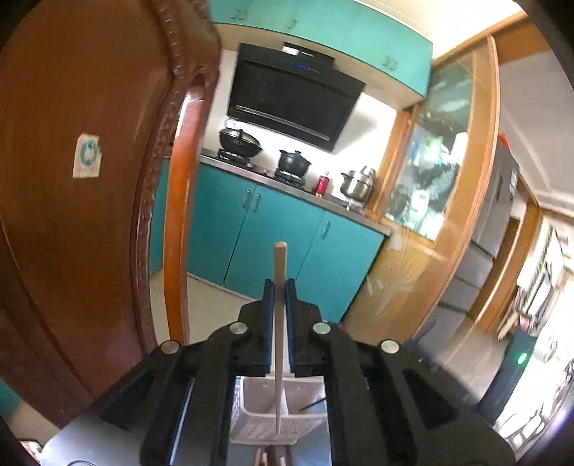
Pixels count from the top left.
How much deeper does the white plastic utensil basket located at (251, 419) sit in the image than the pale wooden chopstick located at (278, 287) (metres)?
Answer:
0.10 m.
Does point (243, 290) appear closer to the camera than point (422, 190) in this picture?
Answer:
No.
quick q: point (300, 181) under 0.8 m from the cam?
Answer:
No.
the camera and point (225, 193) less than 3 m apart?
Answer:
Yes.
In this picture, how far from the camera is point (294, 173) (metres)?
Answer:
1.45 m.
How far away from the viewer does point (308, 284) sit (metres)?
Answer:
1.38 m.
What is the distance between the camera and point (427, 335) (metres)?
Answer:
1.25 m.
